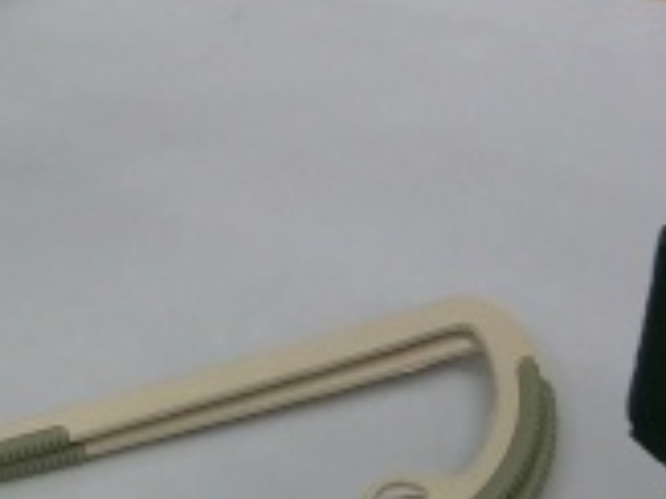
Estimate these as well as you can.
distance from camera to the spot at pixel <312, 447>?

About 10.0 inches.

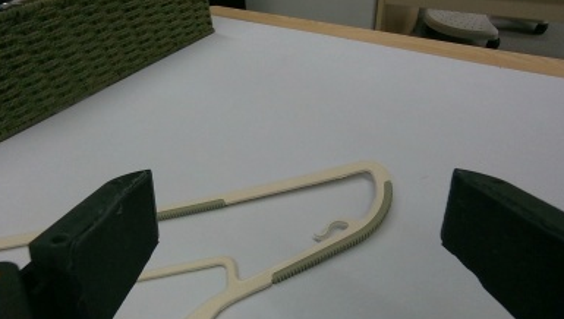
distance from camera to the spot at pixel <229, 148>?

About 12.3 inches.

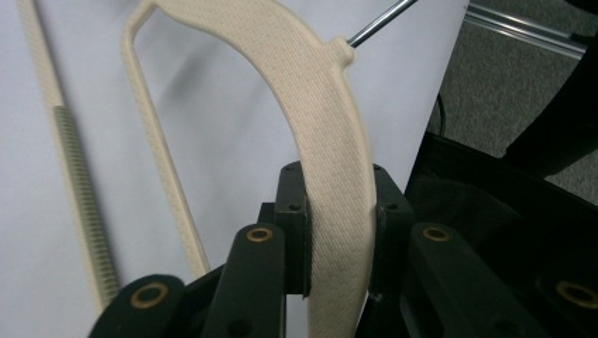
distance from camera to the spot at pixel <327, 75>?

About 2.9 inches.

